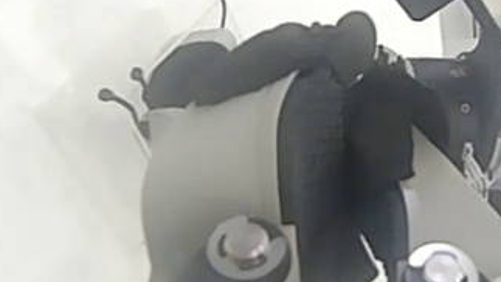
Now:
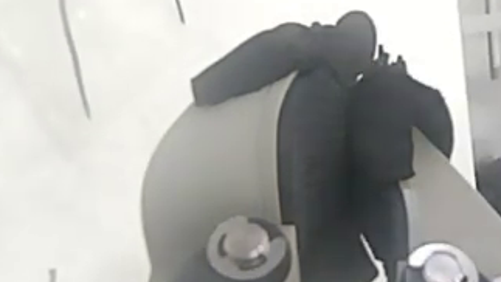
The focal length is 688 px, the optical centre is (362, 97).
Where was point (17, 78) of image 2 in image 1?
[81, 194]
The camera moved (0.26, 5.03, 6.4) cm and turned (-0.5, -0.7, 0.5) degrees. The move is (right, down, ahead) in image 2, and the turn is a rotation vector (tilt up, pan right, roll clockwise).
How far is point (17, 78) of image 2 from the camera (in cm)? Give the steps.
Match in image 1: (81, 194)
Lens distortion: small
Corrected for the turn = (81, 194) rotated by (0.5, 0.7, -0.5) degrees = (92, 190)
Disparity in y = 190 - 78 = 112 px
Pixels from centre = 190 - 97 = 93 px
Depth = (focal length × move down - pixels from centre × move ahead) / disparity = (688 × 5.03 - 93 × 6.4) / 112 = (3460.64 - 595.2) / 112 = 2865.44 / 112 = 25.6 cm
